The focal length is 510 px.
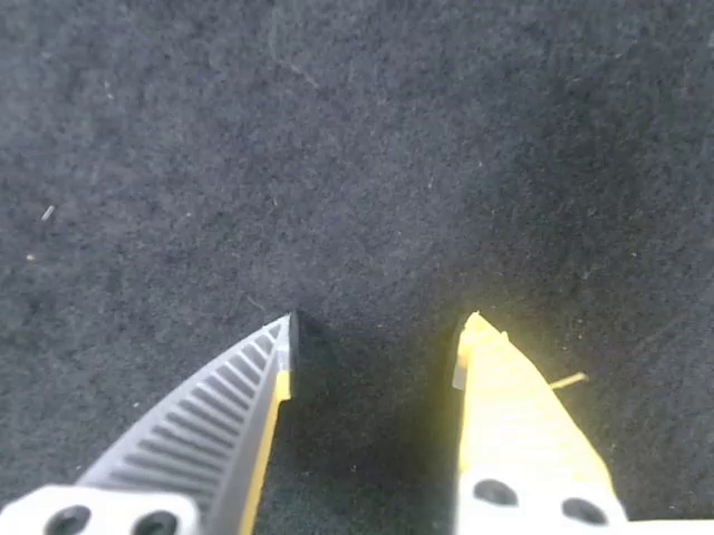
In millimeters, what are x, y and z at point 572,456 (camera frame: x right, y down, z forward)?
(36, 31, 81)

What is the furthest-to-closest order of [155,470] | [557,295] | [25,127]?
[557,295]
[25,127]
[155,470]

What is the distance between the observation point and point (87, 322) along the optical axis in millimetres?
122

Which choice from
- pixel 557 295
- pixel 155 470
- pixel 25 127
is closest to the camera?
pixel 155 470

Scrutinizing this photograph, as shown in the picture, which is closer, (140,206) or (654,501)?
(140,206)

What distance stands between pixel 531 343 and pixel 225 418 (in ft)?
0.276

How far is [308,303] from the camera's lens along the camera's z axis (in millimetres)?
125

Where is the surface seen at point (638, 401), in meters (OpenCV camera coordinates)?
(0.082, 0.039, 0.141)

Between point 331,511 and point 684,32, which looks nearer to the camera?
point 684,32

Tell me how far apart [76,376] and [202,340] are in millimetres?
32

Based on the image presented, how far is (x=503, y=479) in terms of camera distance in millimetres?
74

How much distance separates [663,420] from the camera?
0.144 m

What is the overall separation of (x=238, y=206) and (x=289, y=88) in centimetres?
2.9

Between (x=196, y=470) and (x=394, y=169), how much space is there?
0.077 m

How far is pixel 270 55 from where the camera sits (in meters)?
0.112

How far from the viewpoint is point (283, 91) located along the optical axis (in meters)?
0.114

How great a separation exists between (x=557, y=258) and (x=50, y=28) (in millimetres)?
127

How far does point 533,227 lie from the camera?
127 mm

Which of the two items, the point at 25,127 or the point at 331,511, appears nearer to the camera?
the point at 25,127

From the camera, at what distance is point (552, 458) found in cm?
8.0

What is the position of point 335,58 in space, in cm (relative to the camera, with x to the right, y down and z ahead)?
(-0.2, -4.5, 11.3)

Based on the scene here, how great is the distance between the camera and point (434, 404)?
13.5cm

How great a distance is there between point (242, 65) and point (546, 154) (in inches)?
2.90
